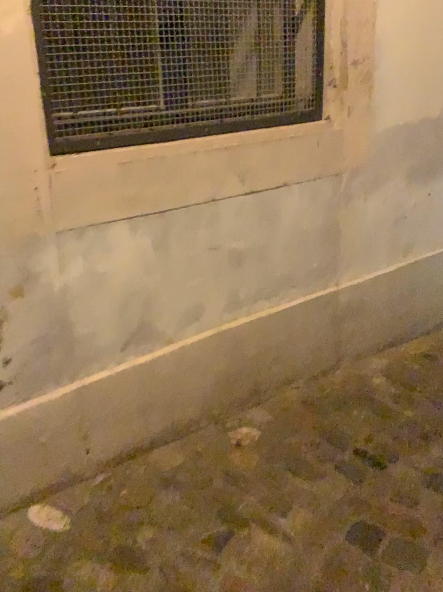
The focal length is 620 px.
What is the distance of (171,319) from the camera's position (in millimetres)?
1896

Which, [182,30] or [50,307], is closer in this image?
[50,307]

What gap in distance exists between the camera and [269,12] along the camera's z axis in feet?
6.54

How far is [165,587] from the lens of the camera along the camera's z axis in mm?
1506

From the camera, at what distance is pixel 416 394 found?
7.70 ft

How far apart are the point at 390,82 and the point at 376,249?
0.64 metres

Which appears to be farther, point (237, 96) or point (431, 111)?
point (431, 111)

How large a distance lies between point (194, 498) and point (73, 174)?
3.16 ft

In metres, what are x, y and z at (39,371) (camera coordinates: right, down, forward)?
(-0.49, 0.20, 1.64)

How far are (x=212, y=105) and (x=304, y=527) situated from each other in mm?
1265

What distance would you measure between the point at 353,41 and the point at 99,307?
1267 mm

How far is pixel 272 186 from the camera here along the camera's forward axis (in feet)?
6.59

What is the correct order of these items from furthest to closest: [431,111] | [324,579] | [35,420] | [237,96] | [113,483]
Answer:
[431,111] > [237,96] > [113,483] > [35,420] > [324,579]

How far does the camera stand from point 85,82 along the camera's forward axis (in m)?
1.60

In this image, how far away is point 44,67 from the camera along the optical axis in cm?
152

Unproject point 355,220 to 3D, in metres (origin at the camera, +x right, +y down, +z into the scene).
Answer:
(0.51, -0.29, 2.34)

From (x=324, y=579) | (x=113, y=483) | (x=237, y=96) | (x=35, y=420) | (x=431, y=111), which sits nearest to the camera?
(x=324, y=579)

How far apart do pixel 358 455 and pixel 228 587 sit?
665 mm

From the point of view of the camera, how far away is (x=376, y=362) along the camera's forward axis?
259cm

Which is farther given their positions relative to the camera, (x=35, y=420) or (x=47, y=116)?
(x=35, y=420)

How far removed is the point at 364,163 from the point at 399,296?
0.66 meters

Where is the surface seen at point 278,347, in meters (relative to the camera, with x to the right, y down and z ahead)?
(0.20, 0.19, 2.22)

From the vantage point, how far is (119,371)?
181cm
